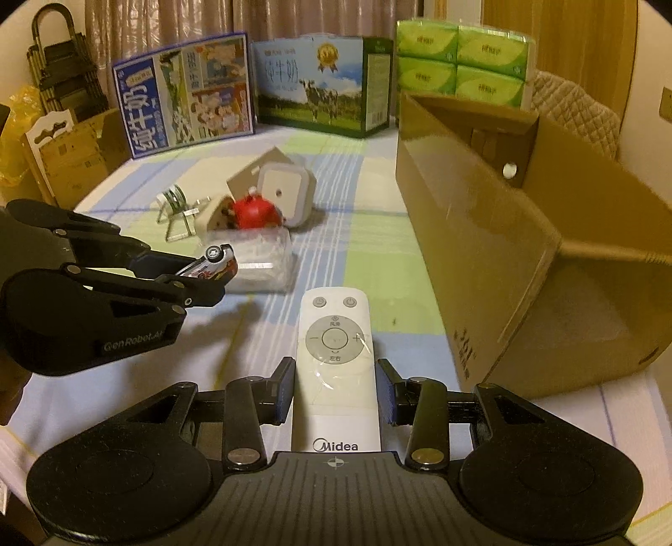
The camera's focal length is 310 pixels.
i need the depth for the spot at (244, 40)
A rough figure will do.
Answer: I'd say 42 cm.
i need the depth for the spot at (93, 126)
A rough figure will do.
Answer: I'd say 77 cm.
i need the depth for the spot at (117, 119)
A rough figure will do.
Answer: I'd say 87 cm.
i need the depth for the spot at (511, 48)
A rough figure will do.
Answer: I'd say 34 cm.
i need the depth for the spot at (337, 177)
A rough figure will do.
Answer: I'd say 42 cm.
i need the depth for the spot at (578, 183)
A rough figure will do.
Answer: I'd say 28 cm.
